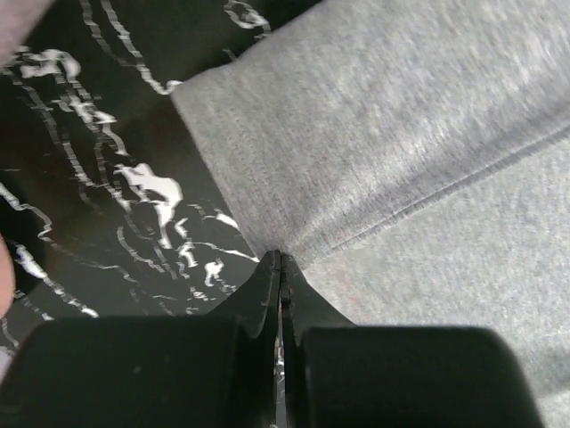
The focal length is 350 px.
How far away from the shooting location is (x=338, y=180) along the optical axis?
0.16 meters

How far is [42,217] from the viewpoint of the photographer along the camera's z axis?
222 millimetres

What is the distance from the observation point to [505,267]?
0.19 meters

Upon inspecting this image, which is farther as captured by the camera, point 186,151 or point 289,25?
point 186,151

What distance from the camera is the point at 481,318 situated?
20.9cm

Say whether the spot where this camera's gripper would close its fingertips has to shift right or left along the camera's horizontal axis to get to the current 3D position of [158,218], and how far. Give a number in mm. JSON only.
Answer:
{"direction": "left", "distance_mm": 76}

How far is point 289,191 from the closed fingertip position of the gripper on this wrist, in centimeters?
3.6

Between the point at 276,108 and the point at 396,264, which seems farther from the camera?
the point at 396,264

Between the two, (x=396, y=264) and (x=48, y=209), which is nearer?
(x=396, y=264)

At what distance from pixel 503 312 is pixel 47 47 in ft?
0.94

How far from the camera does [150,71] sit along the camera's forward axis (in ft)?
0.56

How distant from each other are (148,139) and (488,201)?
18.1 centimetres

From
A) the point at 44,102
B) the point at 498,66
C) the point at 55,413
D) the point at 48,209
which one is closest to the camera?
the point at 55,413

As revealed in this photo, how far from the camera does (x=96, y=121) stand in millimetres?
186

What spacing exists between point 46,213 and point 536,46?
0.28 m

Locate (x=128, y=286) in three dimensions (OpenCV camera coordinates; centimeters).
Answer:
(-11.1, 4.9, 24.2)

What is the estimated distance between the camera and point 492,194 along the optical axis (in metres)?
0.17

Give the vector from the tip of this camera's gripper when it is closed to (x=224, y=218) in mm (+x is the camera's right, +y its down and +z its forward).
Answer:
(-34, -18, 55)

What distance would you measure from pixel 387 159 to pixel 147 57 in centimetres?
12.5

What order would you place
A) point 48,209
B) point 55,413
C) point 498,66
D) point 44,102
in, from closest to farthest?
point 55,413, point 498,66, point 44,102, point 48,209

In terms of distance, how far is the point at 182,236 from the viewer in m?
0.21

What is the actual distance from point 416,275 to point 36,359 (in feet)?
0.63

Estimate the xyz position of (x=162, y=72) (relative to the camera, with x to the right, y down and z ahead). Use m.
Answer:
(-0.061, -0.071, 0.169)

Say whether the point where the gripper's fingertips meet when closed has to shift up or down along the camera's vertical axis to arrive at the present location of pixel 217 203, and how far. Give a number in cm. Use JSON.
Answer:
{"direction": "up", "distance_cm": 2.7}

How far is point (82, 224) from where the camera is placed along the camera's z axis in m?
0.22

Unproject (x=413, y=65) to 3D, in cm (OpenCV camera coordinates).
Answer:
(5.4, -6.5, 14.7)

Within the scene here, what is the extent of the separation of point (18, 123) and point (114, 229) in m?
0.08
